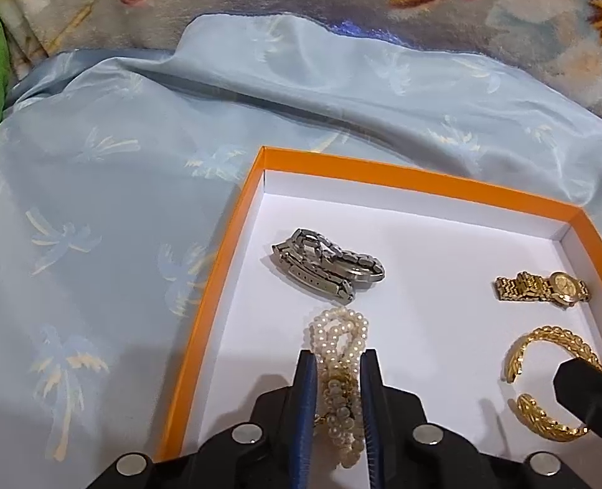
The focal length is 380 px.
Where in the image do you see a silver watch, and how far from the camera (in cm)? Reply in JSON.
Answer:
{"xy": [329, 265], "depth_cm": 16.9}

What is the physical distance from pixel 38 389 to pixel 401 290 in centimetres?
16.9

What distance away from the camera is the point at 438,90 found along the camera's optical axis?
0.265 meters

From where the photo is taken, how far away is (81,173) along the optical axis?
0.212 m

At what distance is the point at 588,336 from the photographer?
0.527ft

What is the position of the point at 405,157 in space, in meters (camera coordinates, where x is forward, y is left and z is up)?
(0.244, -0.069, 0.058)

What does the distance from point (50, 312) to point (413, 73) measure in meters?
0.287

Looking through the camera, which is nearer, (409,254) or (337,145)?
(409,254)

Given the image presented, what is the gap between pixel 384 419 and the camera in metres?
0.080

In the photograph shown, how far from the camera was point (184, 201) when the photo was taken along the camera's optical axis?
0.210m

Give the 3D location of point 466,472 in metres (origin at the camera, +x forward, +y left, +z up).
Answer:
(0.058, -0.030, -0.043)

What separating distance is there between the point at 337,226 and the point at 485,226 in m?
0.093

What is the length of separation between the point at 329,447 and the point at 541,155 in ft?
0.830

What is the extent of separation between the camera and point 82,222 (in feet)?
0.601

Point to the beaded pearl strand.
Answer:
(341, 330)

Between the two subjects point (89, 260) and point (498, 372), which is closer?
point (498, 372)

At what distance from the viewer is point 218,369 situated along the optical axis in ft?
0.457

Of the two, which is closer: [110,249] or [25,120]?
[110,249]

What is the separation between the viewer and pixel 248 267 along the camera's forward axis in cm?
17.8
